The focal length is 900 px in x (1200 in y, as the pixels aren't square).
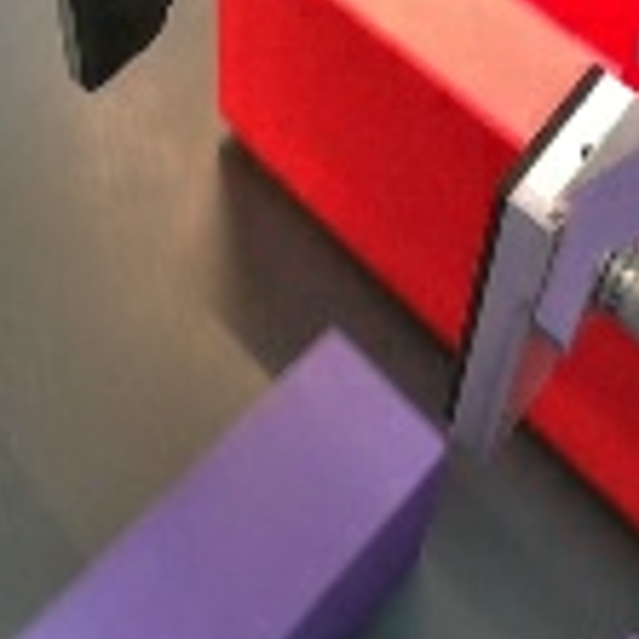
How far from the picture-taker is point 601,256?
0.114m

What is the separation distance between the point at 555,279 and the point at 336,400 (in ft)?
0.207

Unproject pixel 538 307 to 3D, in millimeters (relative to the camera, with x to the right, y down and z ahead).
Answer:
(29, -1, 123)

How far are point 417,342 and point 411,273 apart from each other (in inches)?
0.52

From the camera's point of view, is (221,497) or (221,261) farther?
(221,261)

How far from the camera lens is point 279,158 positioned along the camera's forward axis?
239mm

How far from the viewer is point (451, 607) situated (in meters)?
0.188

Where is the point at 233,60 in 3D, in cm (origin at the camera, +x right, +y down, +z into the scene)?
(-2.3, -5.1, 23.7)

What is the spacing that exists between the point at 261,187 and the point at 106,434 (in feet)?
0.236

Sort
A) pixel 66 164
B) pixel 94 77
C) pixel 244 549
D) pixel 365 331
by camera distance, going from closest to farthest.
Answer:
pixel 244 549 → pixel 94 77 → pixel 365 331 → pixel 66 164

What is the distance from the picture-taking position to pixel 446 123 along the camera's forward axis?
0.628 ft

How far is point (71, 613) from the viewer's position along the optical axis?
14.7cm

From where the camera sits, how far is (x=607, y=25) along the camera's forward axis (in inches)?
9.12

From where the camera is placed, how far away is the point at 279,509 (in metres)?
0.161

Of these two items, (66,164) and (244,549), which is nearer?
(244,549)

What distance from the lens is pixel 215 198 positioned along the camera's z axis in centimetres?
24.2

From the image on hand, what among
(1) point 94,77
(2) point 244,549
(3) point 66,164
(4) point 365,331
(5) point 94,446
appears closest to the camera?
(2) point 244,549

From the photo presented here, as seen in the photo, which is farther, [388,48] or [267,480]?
[388,48]

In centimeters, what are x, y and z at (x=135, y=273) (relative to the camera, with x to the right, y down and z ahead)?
(-4.7, -0.9, 22.7)

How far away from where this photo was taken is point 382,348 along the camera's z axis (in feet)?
0.724

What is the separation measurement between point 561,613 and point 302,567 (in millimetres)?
64

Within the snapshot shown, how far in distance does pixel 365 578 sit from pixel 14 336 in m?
0.100

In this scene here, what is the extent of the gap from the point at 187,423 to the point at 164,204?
5.5 centimetres
